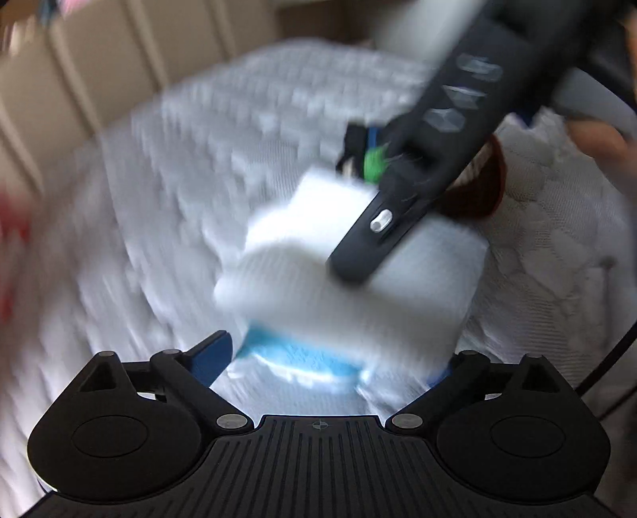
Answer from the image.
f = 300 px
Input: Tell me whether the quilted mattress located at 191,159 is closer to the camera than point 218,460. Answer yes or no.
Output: No
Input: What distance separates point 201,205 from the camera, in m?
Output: Somewhere near 0.275 m.
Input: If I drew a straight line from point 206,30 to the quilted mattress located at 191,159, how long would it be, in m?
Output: Somewhere around 0.468 m.
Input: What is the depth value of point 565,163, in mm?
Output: Roughly 242 mm.
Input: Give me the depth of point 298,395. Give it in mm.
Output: Close to 163 mm.
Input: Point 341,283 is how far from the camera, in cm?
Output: Estimated at 13.8 cm.
